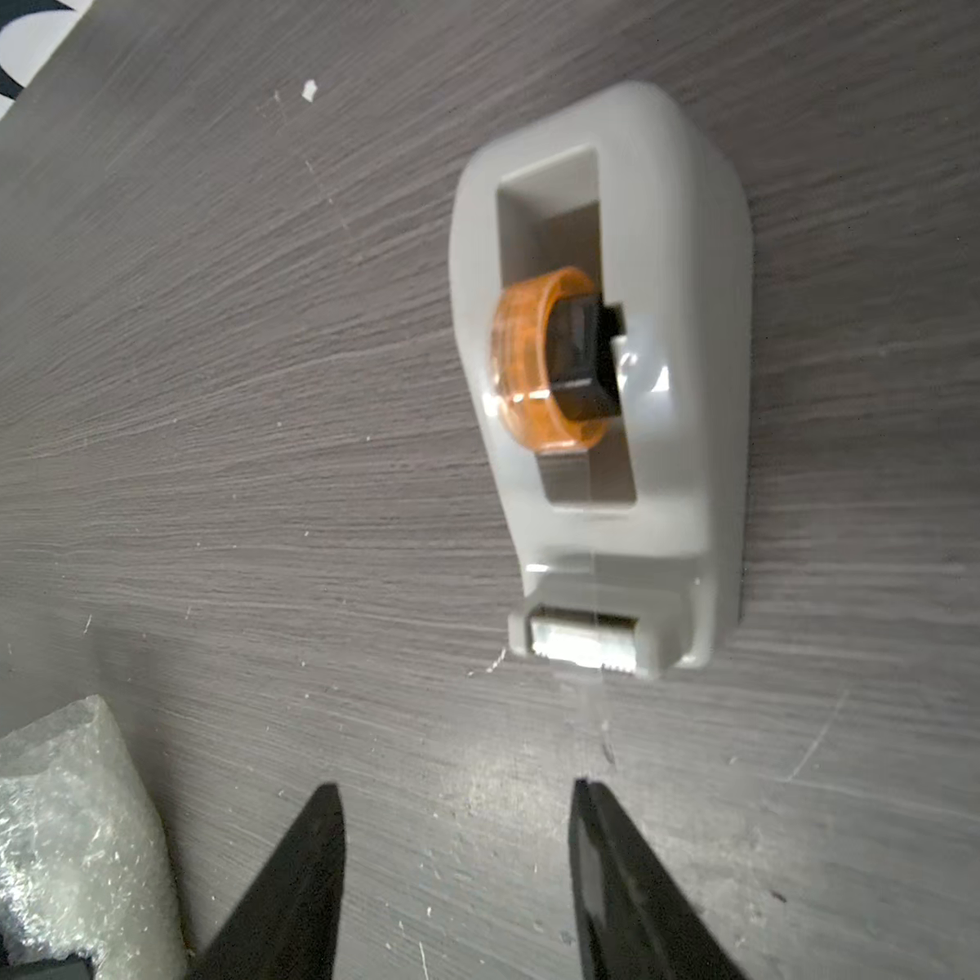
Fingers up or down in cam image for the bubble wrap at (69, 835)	down
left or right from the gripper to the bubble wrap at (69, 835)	left
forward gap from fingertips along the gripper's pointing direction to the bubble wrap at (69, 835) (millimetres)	123
